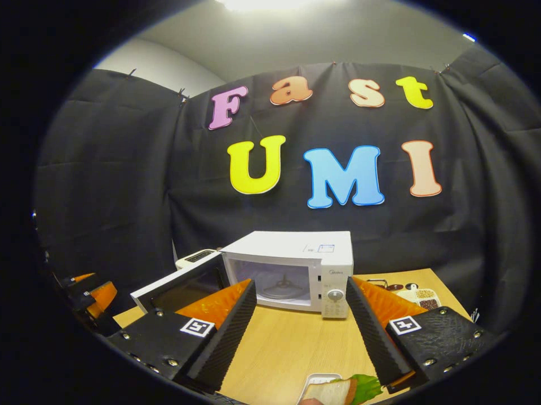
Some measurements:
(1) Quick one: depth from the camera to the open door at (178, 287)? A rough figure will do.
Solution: around 36 cm
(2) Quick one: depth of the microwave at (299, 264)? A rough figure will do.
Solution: around 47 cm
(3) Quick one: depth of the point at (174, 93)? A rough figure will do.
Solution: around 108 cm
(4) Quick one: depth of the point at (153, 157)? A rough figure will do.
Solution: around 107 cm
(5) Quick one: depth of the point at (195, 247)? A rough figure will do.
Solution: around 108 cm
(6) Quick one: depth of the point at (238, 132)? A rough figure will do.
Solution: around 92 cm
